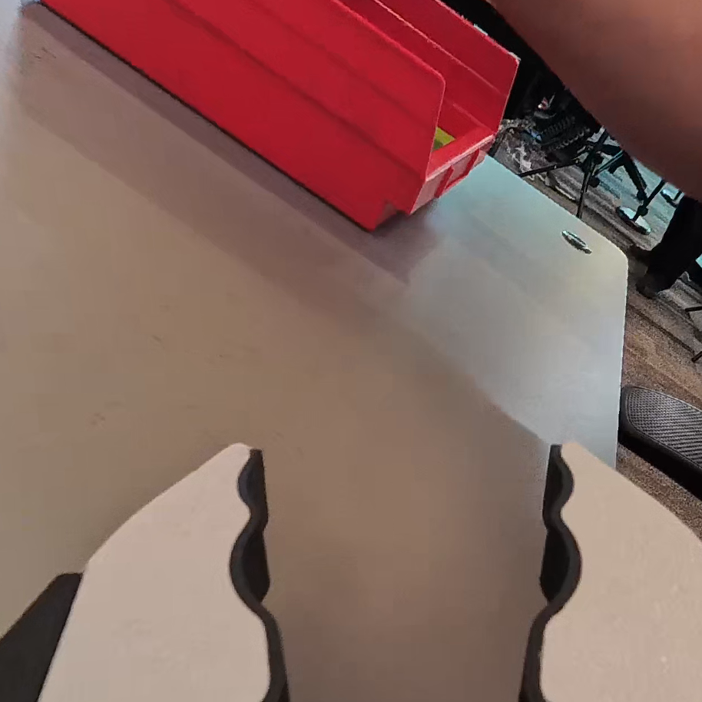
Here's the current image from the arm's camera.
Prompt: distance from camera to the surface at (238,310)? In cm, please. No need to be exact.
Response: 32cm

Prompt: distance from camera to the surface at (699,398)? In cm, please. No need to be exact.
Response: 234cm

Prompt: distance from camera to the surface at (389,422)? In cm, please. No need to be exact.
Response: 30cm

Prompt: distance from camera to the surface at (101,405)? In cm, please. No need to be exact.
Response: 24cm

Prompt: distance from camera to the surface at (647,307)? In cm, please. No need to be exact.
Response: 286cm

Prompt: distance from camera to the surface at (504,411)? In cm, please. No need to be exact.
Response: 35cm

